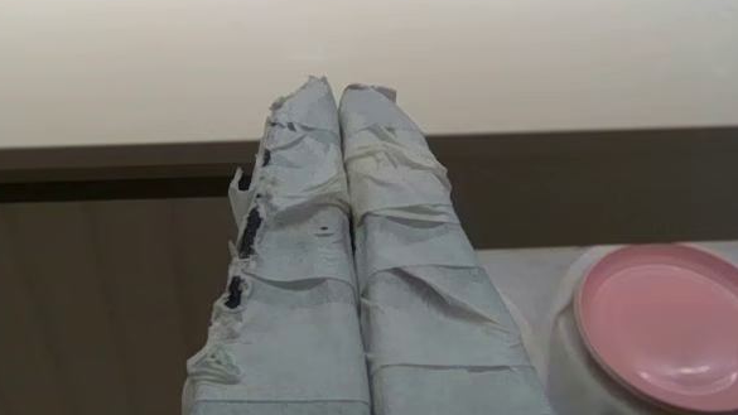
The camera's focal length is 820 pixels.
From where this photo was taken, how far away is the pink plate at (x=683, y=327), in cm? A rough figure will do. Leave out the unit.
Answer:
87
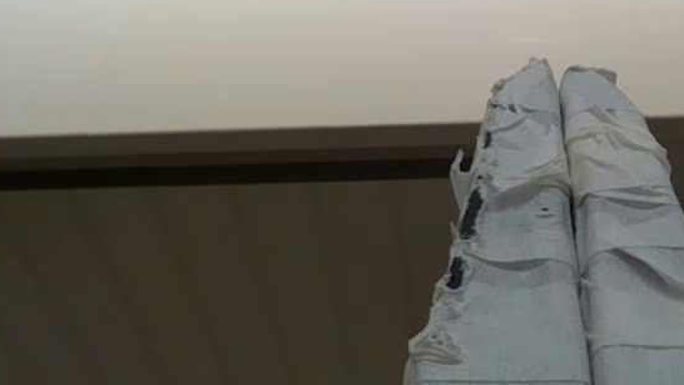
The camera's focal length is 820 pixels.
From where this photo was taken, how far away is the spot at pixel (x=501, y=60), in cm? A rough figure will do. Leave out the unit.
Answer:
45
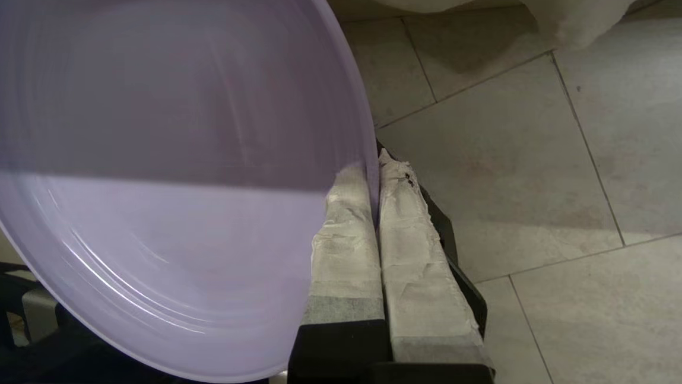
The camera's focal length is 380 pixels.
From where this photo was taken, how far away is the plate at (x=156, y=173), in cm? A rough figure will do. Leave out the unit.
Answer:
19
